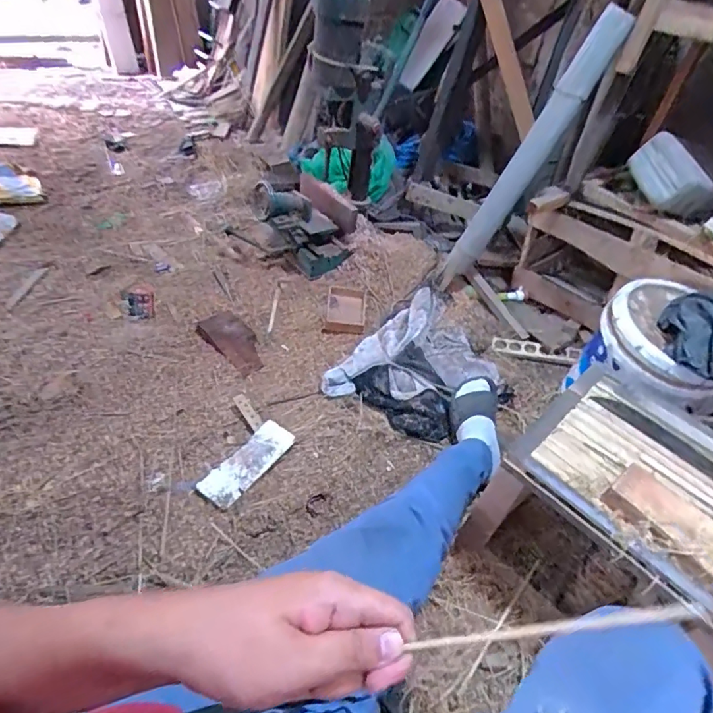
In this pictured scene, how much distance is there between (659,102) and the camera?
1.542 m

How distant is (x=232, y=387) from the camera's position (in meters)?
1.251

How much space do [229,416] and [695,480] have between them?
3.065 ft

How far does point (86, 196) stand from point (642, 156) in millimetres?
1833

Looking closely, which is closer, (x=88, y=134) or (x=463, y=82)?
(x=463, y=82)

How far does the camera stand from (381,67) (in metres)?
1.337

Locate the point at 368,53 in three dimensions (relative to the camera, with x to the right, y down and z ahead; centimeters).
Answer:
(3.3, -79.4, 130.4)

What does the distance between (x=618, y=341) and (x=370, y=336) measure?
0.621 metres

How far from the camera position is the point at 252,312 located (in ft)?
4.649

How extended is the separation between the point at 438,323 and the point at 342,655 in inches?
48.72

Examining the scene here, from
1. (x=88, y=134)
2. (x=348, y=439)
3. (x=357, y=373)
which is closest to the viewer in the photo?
(x=348, y=439)

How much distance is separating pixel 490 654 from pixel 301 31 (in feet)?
8.475

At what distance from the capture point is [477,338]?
1.508 metres

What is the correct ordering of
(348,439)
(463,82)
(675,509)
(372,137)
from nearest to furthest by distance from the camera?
(675,509) < (348,439) < (372,137) < (463,82)

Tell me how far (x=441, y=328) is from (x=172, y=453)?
804mm

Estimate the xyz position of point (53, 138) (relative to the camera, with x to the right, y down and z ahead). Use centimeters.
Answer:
(-126.8, -91.5, 210.6)

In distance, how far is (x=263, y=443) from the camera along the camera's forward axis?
108.3 cm

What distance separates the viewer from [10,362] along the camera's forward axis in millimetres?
1167

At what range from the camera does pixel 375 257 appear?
1569 mm

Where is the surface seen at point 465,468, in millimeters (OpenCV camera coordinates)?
(225, 231, 1008)

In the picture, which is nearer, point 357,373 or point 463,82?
point 357,373

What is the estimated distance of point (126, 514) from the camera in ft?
3.154

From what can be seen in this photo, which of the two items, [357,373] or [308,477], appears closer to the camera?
[308,477]
